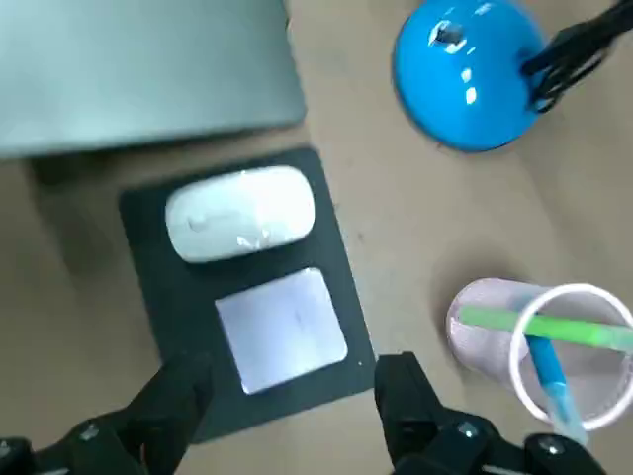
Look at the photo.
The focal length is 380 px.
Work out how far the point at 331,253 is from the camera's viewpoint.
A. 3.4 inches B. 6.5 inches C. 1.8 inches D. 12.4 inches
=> D
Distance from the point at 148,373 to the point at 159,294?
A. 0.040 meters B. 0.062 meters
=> B
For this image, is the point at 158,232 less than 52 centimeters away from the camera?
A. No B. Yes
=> B
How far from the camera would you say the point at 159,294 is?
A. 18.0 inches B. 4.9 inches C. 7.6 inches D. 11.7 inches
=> D
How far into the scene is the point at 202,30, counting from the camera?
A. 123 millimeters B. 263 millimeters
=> B
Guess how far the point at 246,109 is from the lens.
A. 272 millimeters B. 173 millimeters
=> A
